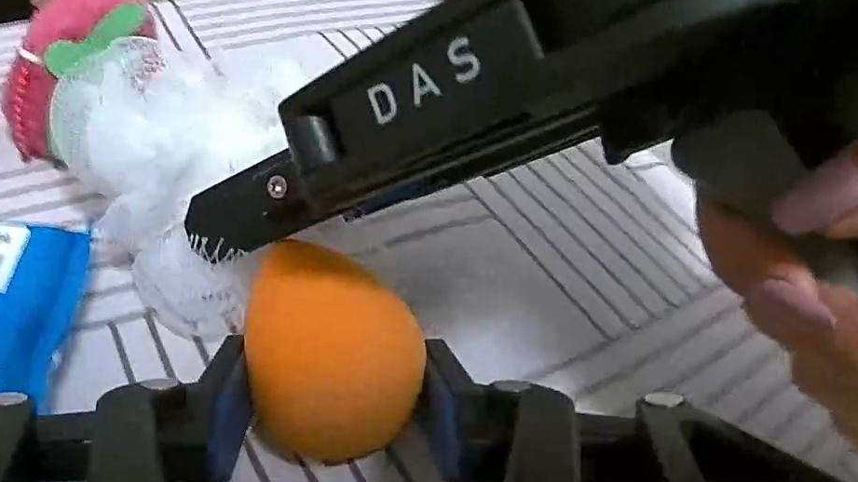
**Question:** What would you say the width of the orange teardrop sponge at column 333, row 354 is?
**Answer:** About 0.036 m, judging by the image.

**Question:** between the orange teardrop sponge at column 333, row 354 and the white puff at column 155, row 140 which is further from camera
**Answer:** Probably the white puff.

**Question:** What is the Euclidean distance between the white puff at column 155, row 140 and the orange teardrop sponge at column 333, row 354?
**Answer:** ~0.075 m

